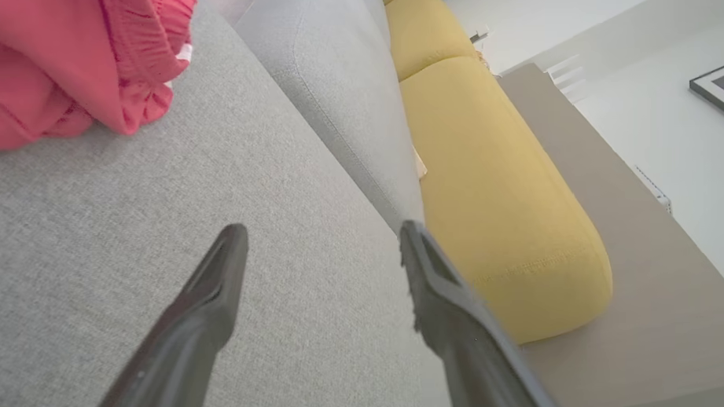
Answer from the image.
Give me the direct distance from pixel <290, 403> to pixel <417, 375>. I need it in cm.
About 20.5 centimetres.

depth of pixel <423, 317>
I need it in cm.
About 8.5 centimetres.

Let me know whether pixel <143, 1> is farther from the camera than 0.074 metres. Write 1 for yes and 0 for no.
1

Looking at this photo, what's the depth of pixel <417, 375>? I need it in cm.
About 39.5 centimetres.

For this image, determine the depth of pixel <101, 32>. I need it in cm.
About 13.6 centimetres.

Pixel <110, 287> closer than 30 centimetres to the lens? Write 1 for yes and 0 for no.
1

